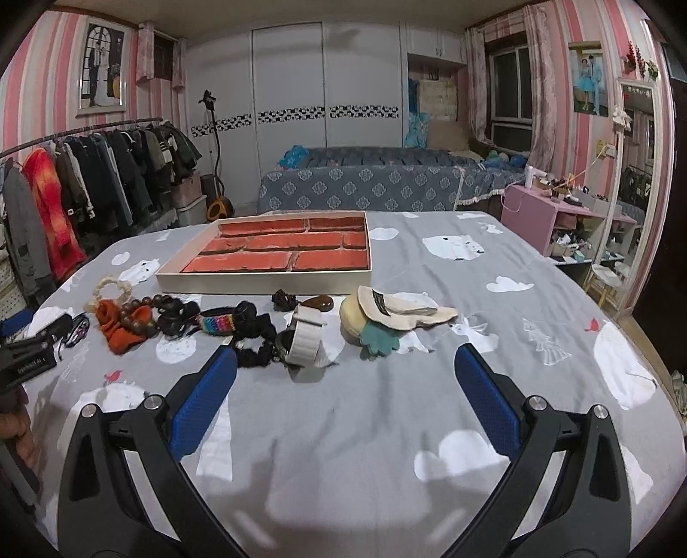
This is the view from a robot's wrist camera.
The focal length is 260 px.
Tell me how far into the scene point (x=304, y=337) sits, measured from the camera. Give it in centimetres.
20 cm
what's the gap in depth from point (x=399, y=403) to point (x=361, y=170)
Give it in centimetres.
129 cm
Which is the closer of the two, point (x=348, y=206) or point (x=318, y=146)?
Point (x=348, y=206)
